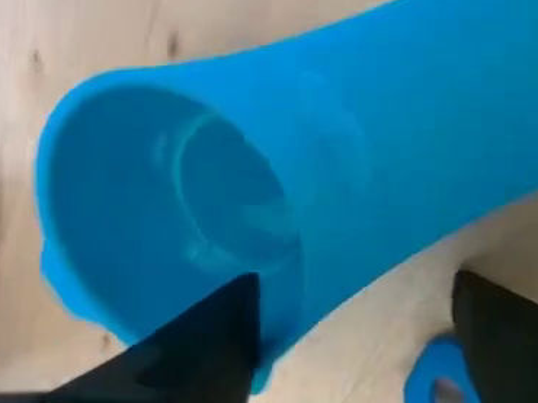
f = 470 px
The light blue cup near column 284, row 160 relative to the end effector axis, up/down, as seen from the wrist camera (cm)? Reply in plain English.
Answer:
4.0 cm up in the tool frame.
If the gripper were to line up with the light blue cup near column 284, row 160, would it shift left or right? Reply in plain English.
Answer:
Should be left.
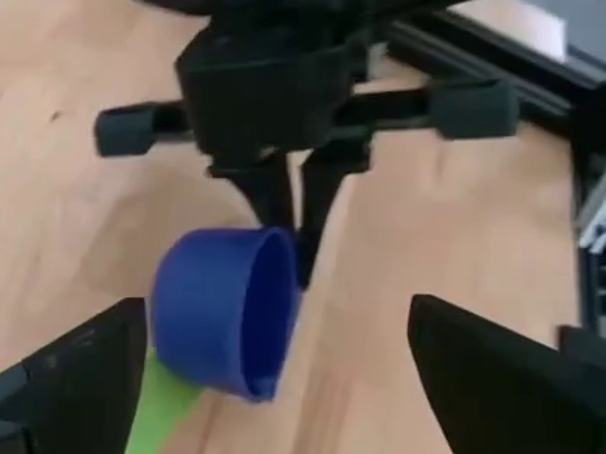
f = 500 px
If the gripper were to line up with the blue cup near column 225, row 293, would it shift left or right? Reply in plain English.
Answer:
Should be left.
